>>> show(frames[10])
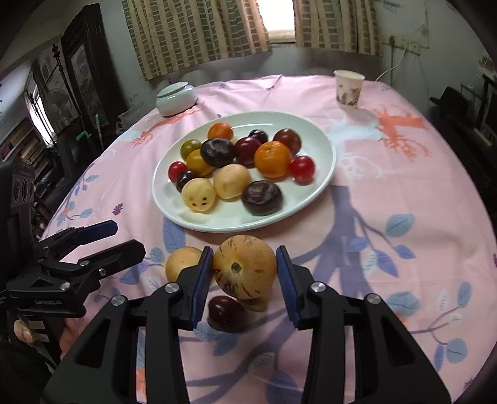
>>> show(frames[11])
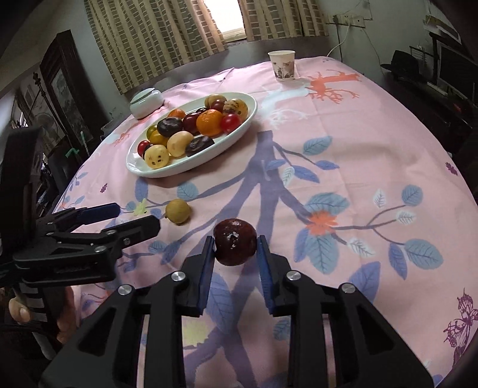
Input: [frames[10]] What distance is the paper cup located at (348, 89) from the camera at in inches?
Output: Roughly 12.6 inches
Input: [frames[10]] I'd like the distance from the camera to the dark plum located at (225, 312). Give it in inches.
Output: Roughly 5.1 inches
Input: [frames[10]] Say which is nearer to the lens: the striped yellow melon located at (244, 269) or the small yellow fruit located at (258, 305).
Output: The striped yellow melon
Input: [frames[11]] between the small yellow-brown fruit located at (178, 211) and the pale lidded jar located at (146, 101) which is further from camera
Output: The pale lidded jar
